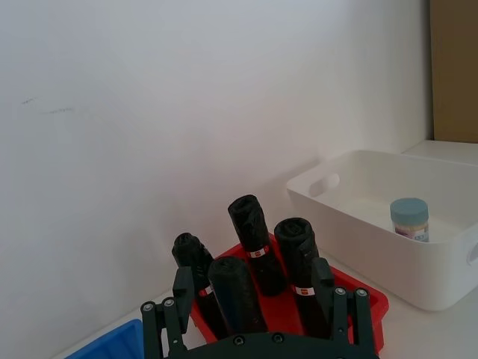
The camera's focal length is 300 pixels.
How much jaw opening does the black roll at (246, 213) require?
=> ~0.038 meters
